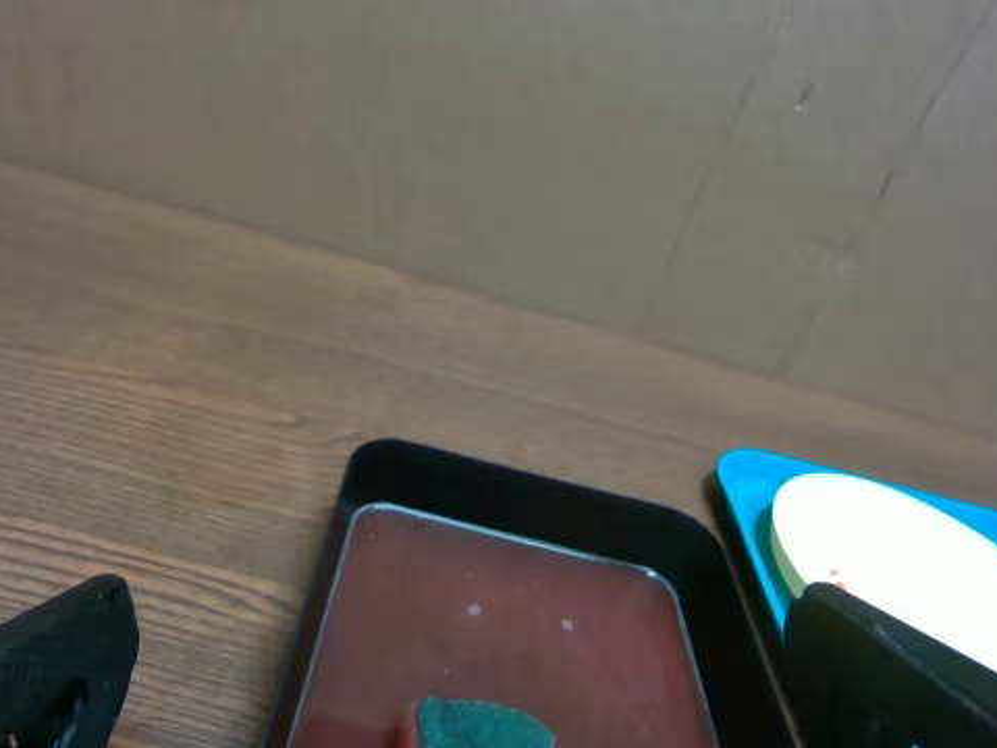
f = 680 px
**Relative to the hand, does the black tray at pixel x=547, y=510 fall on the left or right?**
right

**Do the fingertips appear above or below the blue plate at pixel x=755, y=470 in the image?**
below

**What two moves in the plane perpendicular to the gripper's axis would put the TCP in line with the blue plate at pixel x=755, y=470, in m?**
right by 0.203 meters / down by 0.194 meters

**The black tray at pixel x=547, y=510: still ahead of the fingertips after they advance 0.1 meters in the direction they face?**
yep

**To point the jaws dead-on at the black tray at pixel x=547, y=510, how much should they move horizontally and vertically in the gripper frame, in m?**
right by 0.043 meters / down by 0.141 meters

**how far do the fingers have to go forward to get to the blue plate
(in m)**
0.322 meters

